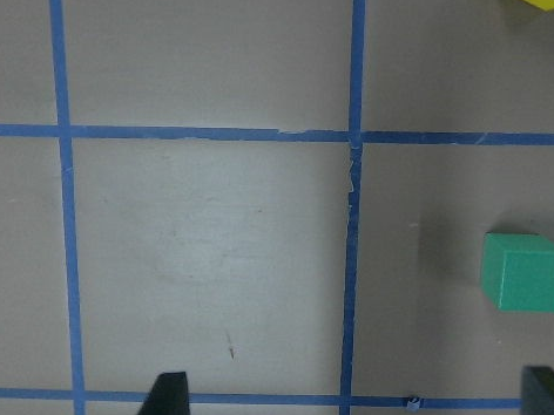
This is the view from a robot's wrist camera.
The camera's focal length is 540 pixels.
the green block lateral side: Right
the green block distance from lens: 415 millimetres
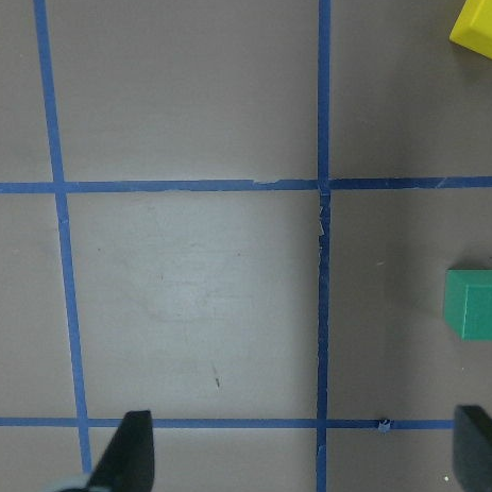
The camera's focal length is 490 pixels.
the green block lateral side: Right
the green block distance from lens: 406 millimetres
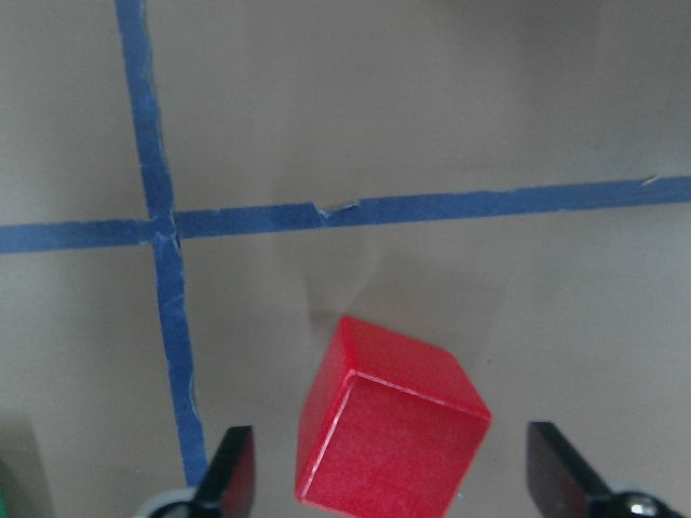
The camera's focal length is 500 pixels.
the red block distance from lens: 155 millimetres
